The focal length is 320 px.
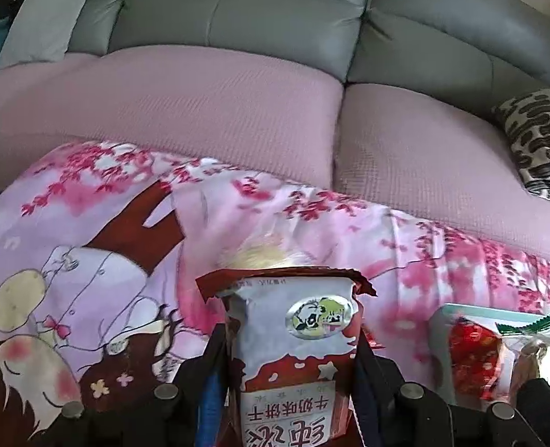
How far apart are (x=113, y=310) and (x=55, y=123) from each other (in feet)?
1.48

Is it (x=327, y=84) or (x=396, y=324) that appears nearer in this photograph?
(x=396, y=324)

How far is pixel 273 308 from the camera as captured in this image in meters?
0.08

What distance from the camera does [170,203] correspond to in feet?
1.01

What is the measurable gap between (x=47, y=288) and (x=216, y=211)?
6.97 inches

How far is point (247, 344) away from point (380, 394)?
0.04 meters

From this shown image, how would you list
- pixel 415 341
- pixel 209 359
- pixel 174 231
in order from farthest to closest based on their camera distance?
pixel 174 231 > pixel 415 341 > pixel 209 359

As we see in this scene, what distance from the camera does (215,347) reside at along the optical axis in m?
0.10

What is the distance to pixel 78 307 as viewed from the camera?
20.9cm

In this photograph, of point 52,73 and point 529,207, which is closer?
point 529,207

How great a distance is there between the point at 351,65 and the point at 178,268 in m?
0.80

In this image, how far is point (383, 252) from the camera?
0.30m

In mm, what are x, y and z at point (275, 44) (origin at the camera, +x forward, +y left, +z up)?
(777, 2, 496)

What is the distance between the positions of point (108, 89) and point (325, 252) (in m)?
0.55

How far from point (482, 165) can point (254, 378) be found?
0.57 m

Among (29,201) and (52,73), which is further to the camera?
(52,73)

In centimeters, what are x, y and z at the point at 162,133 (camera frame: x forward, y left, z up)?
(44.0, 16.6, 13.7)

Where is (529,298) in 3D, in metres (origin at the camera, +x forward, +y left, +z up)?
(0.283, -0.306, -0.082)

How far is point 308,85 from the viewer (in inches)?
26.49

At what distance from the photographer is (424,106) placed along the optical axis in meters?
0.67

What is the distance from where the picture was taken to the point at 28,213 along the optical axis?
270 millimetres

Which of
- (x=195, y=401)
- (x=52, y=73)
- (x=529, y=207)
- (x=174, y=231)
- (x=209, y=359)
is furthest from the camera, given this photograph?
(x=52, y=73)

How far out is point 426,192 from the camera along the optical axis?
1.353 ft
